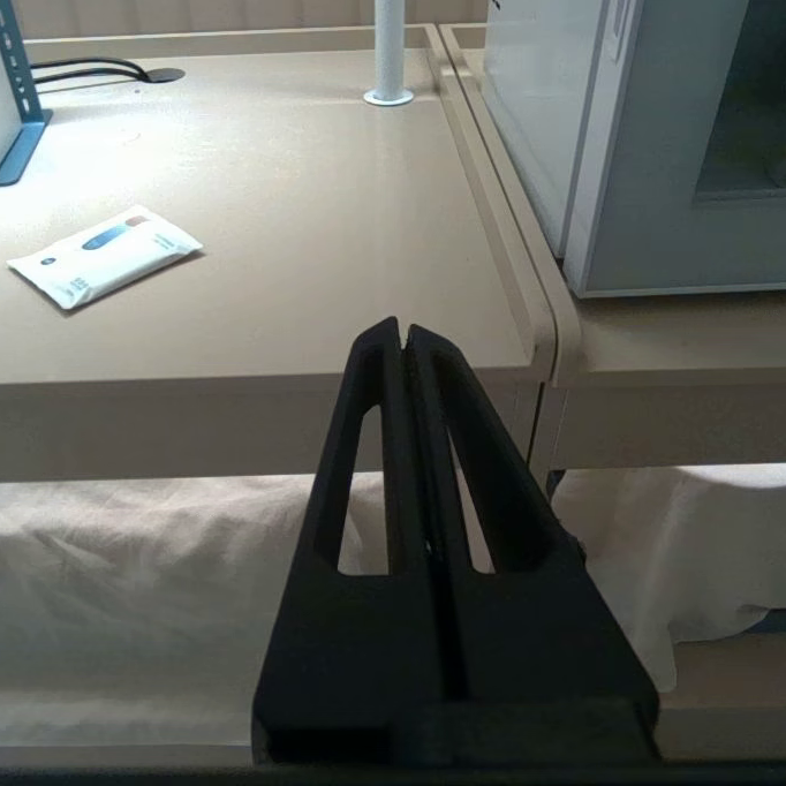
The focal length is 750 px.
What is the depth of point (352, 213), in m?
0.646
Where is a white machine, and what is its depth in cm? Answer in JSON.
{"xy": [785, 119], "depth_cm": 50.6}
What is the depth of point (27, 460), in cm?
53.3
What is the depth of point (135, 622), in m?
0.811
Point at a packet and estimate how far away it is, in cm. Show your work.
Position in the image: (99, 259)
Edge pixels: (37, 286), (175, 226)
Size in pixels = sqrt((175 - 37)^2 + (286 - 226)^2) = 150 px
Actual size ≈ 12.0 cm
Distance = focal length * actual size / size in pixels = 750 * 12.0 / 150 = 60.0 cm
